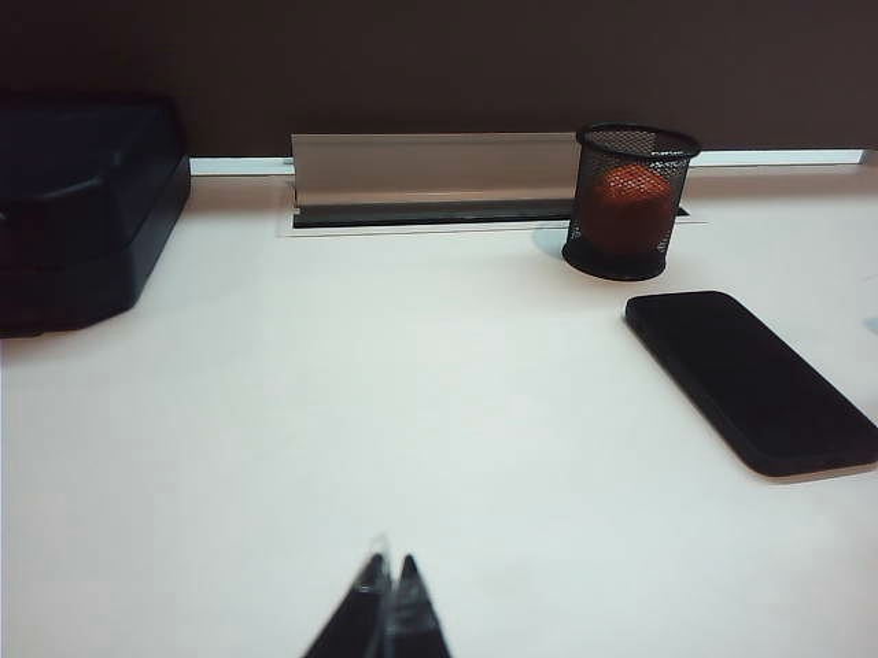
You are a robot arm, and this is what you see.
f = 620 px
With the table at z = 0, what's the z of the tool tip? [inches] 5.2 inches.
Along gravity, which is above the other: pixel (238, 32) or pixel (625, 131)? Pixel (238, 32).
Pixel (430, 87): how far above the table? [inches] 3.4 inches.
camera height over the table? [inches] 8.5 inches.
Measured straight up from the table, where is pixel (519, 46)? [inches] 4.9 inches.
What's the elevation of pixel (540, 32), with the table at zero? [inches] 5.3 inches.
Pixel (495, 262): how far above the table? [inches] 0.0 inches.
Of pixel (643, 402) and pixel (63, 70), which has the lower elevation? Pixel (643, 402).
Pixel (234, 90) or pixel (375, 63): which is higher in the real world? Pixel (375, 63).
